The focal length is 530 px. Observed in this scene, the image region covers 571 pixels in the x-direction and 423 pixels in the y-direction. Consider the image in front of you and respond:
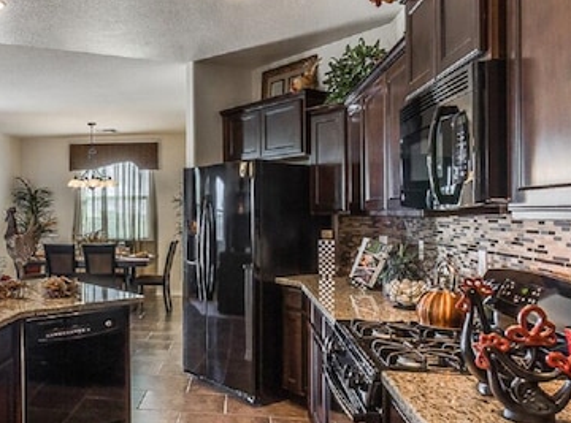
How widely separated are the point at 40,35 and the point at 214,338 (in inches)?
100

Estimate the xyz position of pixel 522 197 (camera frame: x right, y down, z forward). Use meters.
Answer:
(0.62, -0.04, 1.54)

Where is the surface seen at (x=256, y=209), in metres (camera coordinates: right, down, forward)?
(-0.22, -0.01, 3.71)

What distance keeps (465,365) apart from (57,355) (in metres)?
1.93

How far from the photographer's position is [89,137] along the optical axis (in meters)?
8.40

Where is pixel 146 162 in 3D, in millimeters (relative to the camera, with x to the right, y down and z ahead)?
(-2267, -799, 8287)

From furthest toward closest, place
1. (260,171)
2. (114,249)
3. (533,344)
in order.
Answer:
1. (114,249)
2. (260,171)
3. (533,344)

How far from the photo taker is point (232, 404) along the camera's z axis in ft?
12.2

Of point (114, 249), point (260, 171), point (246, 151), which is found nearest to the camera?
point (260, 171)

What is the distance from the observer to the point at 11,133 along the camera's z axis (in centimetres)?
803

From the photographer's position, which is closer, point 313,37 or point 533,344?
point 533,344

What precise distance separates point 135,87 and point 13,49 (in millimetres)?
1556

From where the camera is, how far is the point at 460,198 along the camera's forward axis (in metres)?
1.77

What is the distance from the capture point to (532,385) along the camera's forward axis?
1.36 m

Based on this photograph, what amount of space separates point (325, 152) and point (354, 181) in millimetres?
388

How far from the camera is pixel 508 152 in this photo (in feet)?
5.30

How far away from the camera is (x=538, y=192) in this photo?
4.80ft

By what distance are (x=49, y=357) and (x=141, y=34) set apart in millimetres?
2264

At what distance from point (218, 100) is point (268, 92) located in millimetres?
460

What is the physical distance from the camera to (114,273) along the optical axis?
6356mm

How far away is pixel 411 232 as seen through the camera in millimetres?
3561

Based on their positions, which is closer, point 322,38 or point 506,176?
point 506,176
